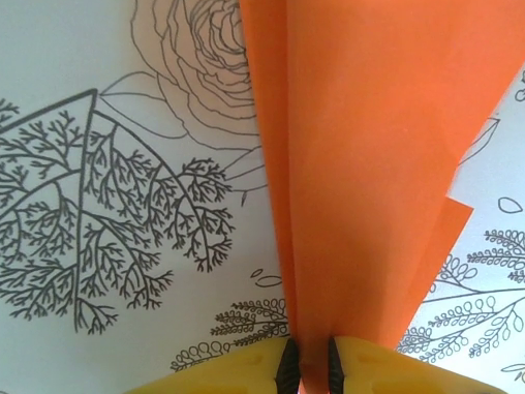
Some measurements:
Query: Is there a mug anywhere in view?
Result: No, no mug.
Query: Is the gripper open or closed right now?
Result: It's nearly closed, with the tips pinching in on the orange piece.
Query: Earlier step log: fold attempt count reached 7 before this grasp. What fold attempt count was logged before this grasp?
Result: 7 attempts
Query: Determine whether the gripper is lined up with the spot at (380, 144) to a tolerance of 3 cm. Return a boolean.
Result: False
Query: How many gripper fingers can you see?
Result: Two gripper fingers are visible.
